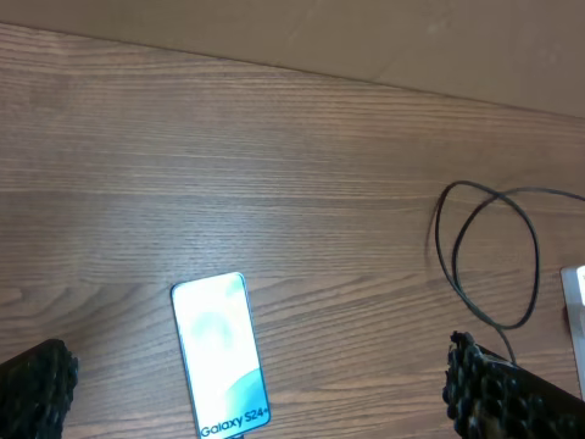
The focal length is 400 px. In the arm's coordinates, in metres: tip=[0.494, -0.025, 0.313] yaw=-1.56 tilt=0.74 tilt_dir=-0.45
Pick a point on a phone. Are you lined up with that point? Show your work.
Phone: pixel (212, 312)
Where the gripper would land if it went straight down: (138, 310)
Error right in the image ≈ 0.072 m
Error up in the image ≈ -0.002 m
Image right, in the arm's axes = (cos(yaw), sin(yaw)) = (cos(-1.56), sin(-1.56)) = (0.011, -1.000)
Image up, in the arm's axes = (-sin(yaw), cos(yaw)) = (1.000, 0.011)
Move = error right × image right + error up × image up = 0.072 × (0.011, -1.000) + (-0.002) × (1.000, 0.011) = (-0.001, -0.072) m
Goal = tip + move = (0.494, -0.025) + (-0.001, -0.072) = (0.493, -0.097) m
Distance to move = √((-0.001)² + (-0.072)²) = 0.072 m
Lined up (within 0.02 m)? 0.072 ≥ 0.02, so no
